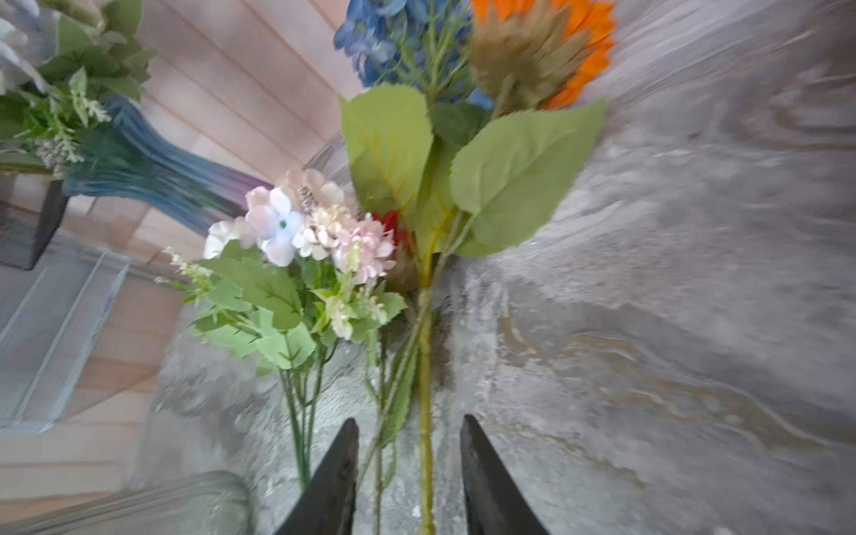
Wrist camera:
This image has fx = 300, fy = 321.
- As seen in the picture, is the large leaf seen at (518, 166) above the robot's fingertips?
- Yes
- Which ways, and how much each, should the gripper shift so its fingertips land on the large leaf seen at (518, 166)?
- Right 58 millimeters; up 57 millimeters; forward 123 millimeters
